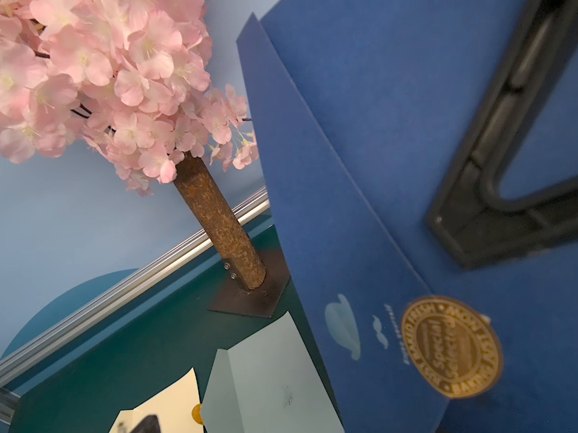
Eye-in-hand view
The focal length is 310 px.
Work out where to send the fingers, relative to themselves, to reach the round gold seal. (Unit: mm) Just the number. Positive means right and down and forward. 37, -37, -9
